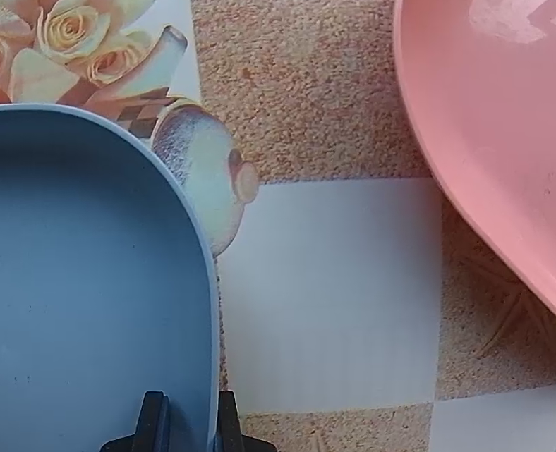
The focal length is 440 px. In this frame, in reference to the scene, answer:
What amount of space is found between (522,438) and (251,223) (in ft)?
0.362

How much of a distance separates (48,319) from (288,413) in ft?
0.244

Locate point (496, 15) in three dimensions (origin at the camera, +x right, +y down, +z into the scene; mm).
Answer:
(62, -59, 99)

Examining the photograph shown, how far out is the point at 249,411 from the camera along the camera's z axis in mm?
111

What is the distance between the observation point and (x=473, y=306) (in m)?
0.110

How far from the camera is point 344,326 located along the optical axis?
110mm

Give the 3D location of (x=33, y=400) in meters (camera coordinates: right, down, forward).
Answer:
(-0.076, 0.054, 0.113)

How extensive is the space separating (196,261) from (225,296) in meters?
0.012

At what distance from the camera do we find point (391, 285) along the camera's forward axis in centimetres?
10.9

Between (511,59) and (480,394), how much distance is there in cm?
9.3

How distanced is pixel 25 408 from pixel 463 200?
0.451 ft

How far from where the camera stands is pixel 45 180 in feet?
0.351

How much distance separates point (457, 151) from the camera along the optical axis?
9.9 cm

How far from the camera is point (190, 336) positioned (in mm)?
107

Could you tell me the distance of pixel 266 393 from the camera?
0.364 ft

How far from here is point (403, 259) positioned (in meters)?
0.109

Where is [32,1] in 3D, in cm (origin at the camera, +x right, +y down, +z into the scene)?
(-6.6, -7.0, 10.1)

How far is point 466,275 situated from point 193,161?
77 millimetres
